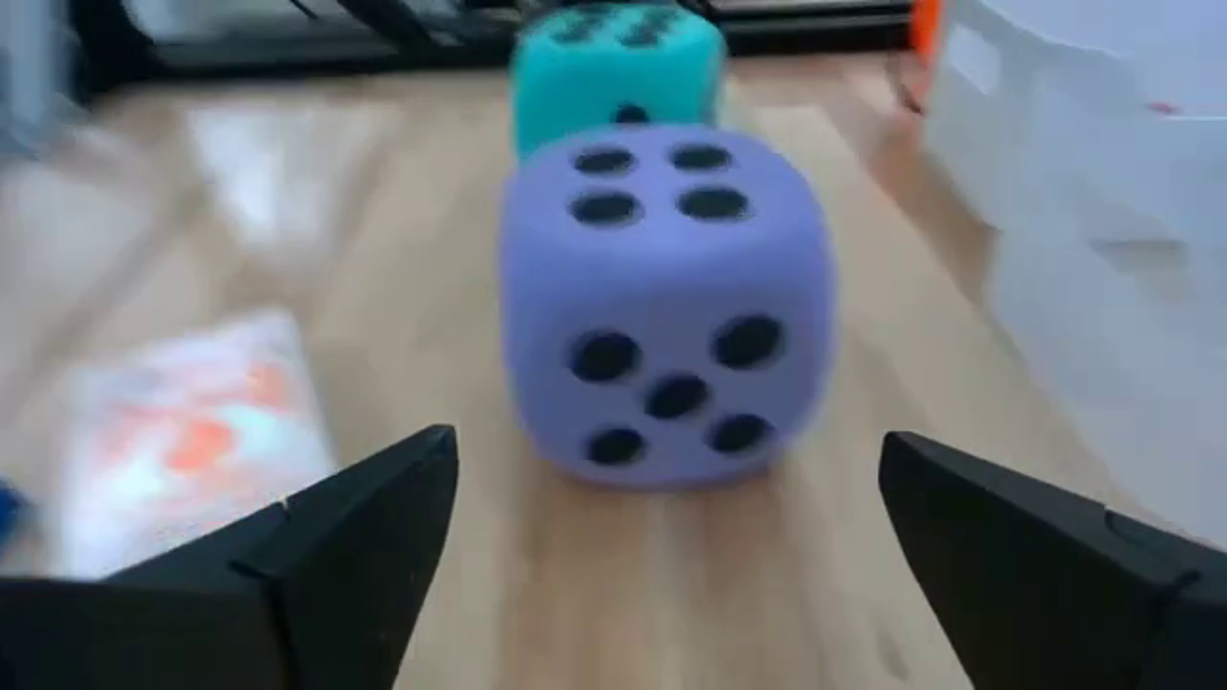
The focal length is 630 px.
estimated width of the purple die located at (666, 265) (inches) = 3
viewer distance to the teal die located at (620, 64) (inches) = 9
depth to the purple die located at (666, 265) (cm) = 14
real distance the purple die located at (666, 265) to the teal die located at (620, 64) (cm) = 13
